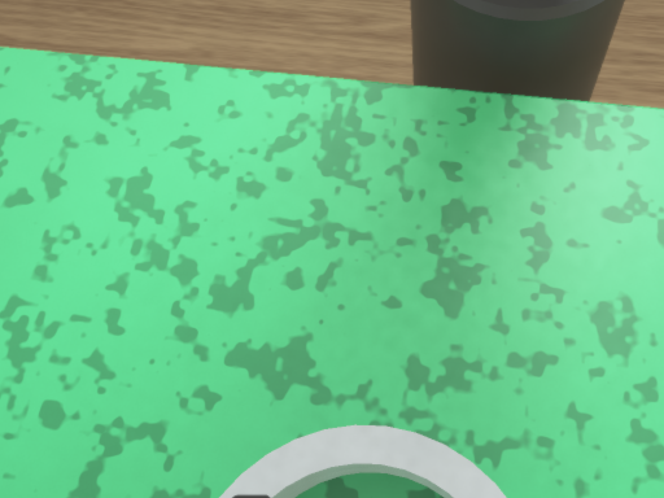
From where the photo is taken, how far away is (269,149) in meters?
0.269

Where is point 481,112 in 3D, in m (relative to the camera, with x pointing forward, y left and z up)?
(0.265, -0.055, 0.050)

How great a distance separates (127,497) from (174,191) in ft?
0.335

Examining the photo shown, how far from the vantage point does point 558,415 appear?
221 millimetres

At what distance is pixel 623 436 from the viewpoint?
21.6 cm

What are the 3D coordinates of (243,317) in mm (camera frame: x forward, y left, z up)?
(246, 29, -22)

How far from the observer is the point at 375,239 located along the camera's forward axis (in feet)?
0.823

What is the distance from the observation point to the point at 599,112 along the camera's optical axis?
0.259 m

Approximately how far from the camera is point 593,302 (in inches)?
9.17

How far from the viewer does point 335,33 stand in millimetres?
1407

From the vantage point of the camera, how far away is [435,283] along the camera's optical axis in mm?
242

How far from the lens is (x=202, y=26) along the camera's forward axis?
1449 millimetres

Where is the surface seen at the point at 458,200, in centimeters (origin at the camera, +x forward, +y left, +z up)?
(25.3, -4.4, 1.7)
